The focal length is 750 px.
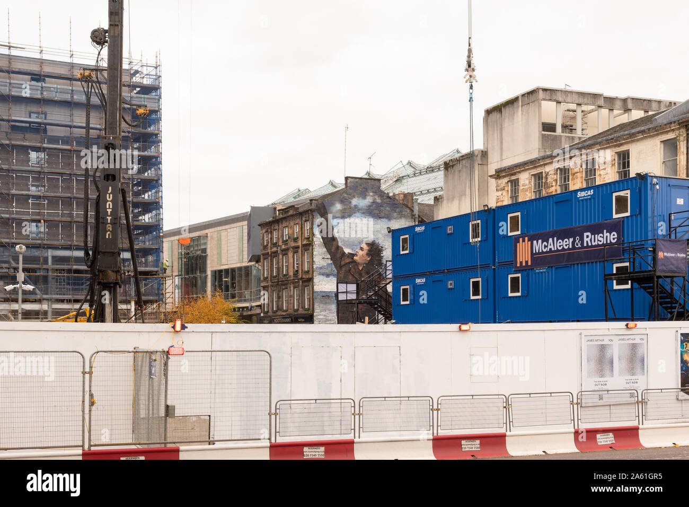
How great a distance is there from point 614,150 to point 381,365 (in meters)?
29.5

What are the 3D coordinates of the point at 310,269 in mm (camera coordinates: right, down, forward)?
(-3122, 1428, 68688)

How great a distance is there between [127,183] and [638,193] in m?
44.6

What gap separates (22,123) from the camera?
61.4 metres

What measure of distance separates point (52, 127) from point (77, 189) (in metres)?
5.49

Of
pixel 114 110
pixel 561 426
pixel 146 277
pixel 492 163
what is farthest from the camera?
pixel 146 277

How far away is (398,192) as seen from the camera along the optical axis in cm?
7519

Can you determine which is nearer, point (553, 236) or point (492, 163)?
point (553, 236)

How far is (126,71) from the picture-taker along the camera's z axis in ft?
221

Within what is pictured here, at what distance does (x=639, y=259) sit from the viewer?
28594 millimetres

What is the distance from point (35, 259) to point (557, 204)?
42.4m

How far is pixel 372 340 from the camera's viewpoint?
16.2 meters

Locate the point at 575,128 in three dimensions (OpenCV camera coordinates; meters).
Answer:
(16.29, -8.85, 53.09)

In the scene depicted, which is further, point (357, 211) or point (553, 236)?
point (357, 211)

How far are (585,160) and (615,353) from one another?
27.3m

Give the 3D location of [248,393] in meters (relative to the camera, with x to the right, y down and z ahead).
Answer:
(-1.90, 2.76, 14.88)

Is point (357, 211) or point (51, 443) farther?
point (357, 211)

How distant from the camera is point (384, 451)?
15.1m

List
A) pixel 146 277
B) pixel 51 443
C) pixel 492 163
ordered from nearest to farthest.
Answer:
1. pixel 51 443
2. pixel 492 163
3. pixel 146 277

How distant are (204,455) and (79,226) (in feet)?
171

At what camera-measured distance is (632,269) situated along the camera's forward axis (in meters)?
28.6

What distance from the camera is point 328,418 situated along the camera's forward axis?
15.3 meters

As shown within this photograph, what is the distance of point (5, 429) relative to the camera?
13.1m
